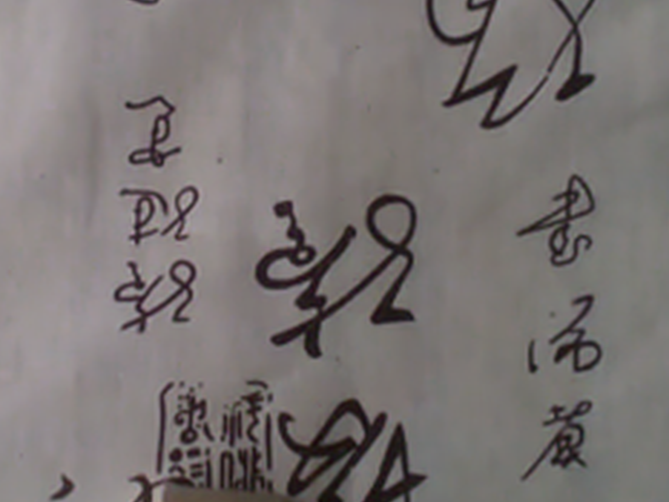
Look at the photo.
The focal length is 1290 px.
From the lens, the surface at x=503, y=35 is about 12.9 inches away.
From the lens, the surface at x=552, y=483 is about 12.7 inches away.
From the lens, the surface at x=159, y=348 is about 12.3 inches away.
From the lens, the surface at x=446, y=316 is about 12.6 inches away.
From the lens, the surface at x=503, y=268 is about 12.7 inches away.
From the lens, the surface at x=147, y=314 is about 12.3 inches away.
